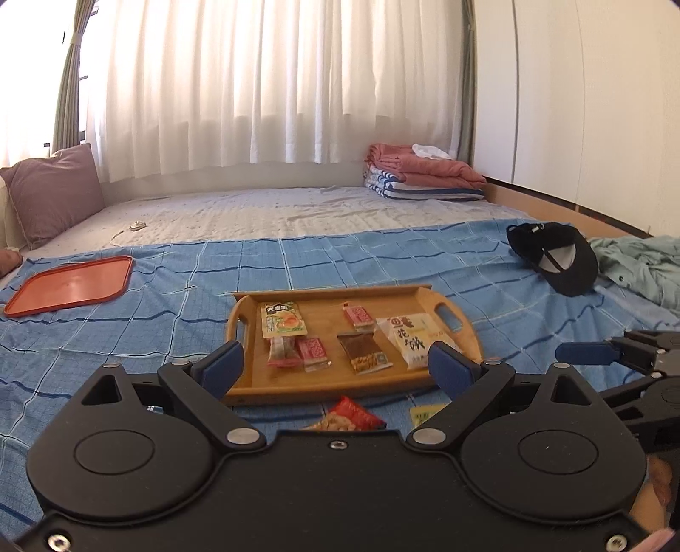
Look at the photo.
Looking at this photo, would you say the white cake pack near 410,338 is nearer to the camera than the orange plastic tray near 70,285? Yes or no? yes
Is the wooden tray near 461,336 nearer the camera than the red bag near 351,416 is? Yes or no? no
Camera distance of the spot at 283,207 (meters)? 1.299
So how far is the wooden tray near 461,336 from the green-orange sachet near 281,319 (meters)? 0.282
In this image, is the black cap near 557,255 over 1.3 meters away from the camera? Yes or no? no
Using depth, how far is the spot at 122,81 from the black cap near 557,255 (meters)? 2.079
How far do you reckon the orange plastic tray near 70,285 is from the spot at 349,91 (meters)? 1.590
